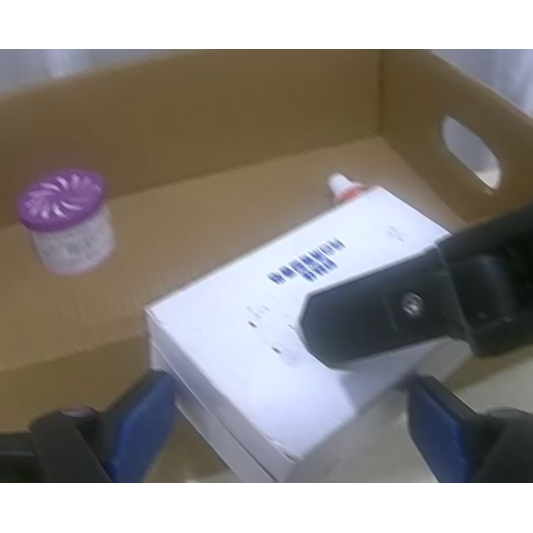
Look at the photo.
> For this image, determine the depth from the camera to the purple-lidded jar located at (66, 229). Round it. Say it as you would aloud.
Forty centimetres.
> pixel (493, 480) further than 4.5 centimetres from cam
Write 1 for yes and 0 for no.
1
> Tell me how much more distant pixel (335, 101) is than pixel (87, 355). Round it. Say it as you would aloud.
Twenty-seven centimetres.
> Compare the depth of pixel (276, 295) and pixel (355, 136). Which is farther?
Pixel (355, 136).
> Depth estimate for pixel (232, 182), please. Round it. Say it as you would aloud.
Fifty centimetres.
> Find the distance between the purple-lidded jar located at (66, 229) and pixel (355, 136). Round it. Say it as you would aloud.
Twenty-eight centimetres.
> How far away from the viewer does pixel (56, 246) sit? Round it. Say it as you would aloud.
Forty-one centimetres.
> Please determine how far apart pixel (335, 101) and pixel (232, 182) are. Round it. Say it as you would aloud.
Twelve centimetres.
